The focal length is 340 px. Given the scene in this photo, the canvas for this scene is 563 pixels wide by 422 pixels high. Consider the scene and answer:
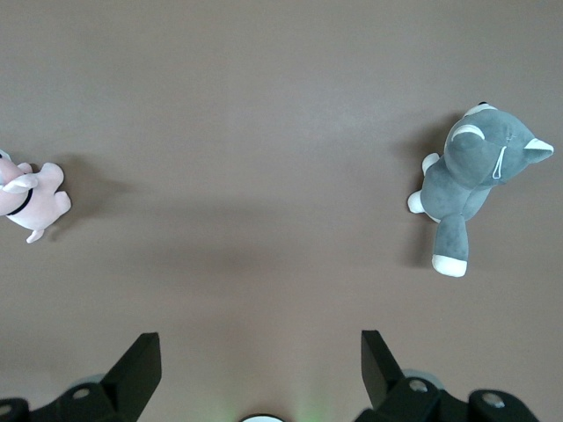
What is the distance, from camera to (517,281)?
65.7 centimetres

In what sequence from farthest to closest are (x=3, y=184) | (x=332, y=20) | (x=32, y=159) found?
(x=32, y=159) > (x=332, y=20) > (x=3, y=184)

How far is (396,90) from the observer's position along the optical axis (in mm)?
601

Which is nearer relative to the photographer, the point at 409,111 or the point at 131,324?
the point at 409,111

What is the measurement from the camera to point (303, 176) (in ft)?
2.064

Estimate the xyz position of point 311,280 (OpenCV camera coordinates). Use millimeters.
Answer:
(55, 133, 664)

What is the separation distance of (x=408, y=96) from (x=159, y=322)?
642 millimetres

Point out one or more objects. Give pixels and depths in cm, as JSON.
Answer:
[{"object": "small pale pink plush", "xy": [25, 199], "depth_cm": 55.0}, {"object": "grey-and-white dog plush", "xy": [470, 177], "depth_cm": 50.4}]

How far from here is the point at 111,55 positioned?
0.599 metres

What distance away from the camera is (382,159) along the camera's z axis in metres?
0.622

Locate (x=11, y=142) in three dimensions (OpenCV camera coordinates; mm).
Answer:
(-504, -129, 625)

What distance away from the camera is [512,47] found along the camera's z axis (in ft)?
1.920

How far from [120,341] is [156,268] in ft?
0.585

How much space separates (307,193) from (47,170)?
1.530ft

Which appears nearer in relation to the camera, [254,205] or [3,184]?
[3,184]

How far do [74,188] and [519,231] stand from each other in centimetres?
84.8

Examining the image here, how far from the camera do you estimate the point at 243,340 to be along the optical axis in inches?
27.05

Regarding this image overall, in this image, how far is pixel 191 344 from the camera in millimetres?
690
